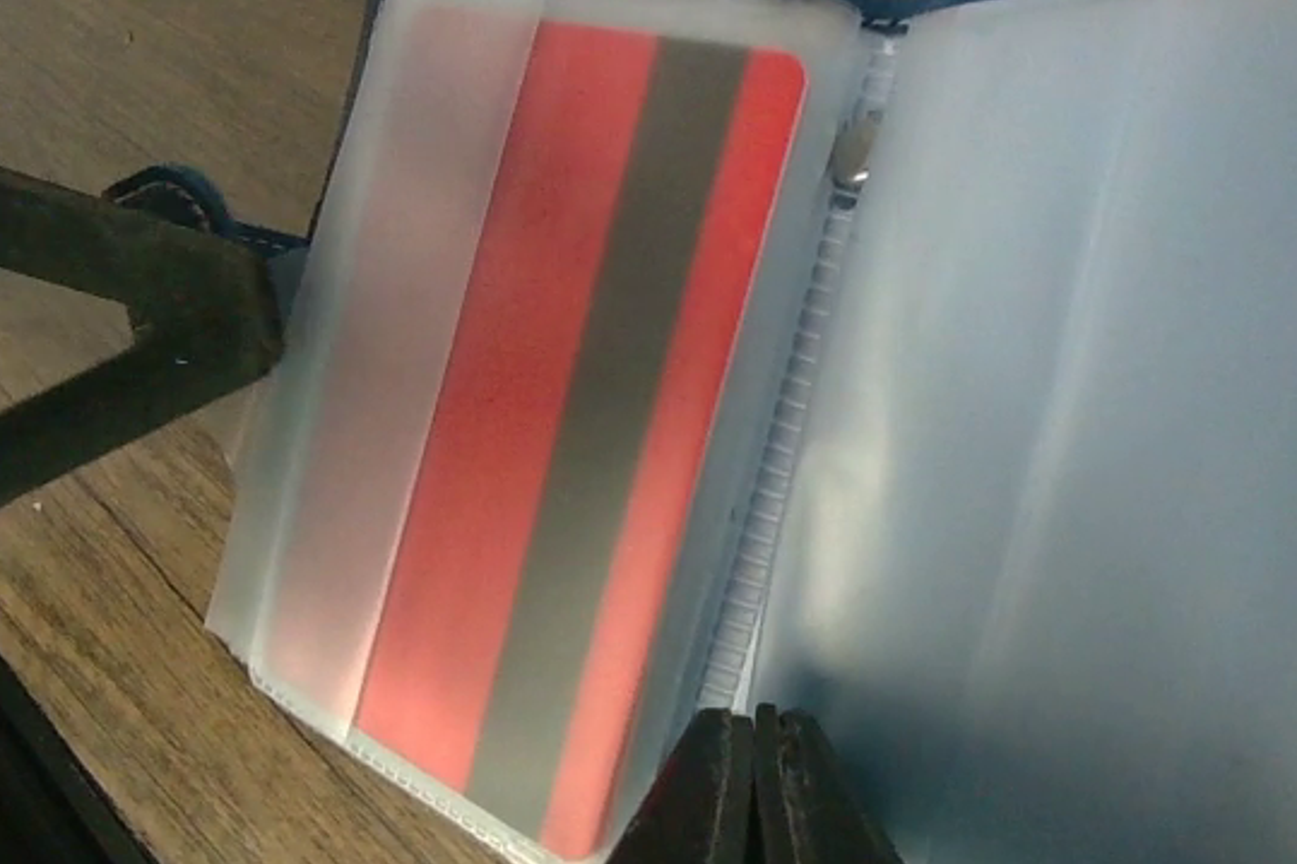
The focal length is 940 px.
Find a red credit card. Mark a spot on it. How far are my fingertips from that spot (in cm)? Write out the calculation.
Where the fingertips would meet: pixel (754, 769), depth: about 9.5 cm
Red credit card: pixel (643, 155), depth: about 9.5 cm
Forward = object depth - fingertip depth = 9.5 - 9.5 = 0.0 cm
Right of the fingertips: about -1.1 cm
Down from the fingertips: about -6.2 cm
Distance = sqrt(forward^2 + right^2 + down^2) = sqrt(0.0^2 + (-1.1)^2 + (-6.2)^2) = 6.3 cm
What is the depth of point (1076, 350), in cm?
8.0
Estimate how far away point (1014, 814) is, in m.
0.08
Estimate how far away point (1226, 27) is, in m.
0.08
